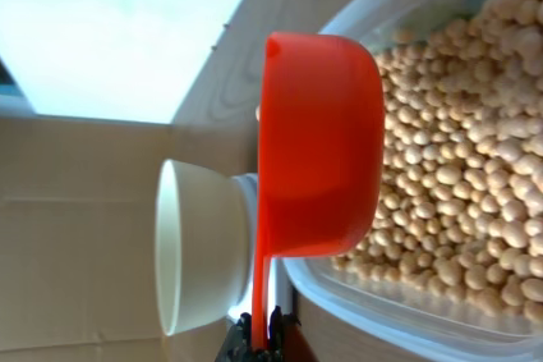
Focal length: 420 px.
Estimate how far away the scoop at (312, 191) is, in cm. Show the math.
Real span ≈ 2.8 cm
Edge pixels: (258, 189), (378, 194)
Span in the image = √((378 - 258)² + (194 - 189)²) = 120 px
Depth = focal length × real span / span in the image = 420 × 2.8 / 120 = 9.8 cm
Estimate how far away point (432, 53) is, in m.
0.14
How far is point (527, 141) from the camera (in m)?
0.11
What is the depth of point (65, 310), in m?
1.08
